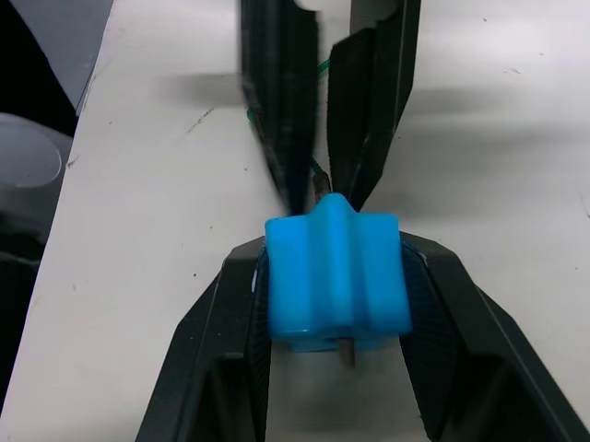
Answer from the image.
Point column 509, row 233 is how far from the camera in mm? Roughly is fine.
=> 110
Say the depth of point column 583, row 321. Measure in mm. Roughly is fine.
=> 97
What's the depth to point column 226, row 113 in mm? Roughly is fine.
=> 131
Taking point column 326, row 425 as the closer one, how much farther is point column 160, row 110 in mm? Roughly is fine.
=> 48
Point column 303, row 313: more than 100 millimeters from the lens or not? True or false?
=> false
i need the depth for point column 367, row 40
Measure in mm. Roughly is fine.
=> 83
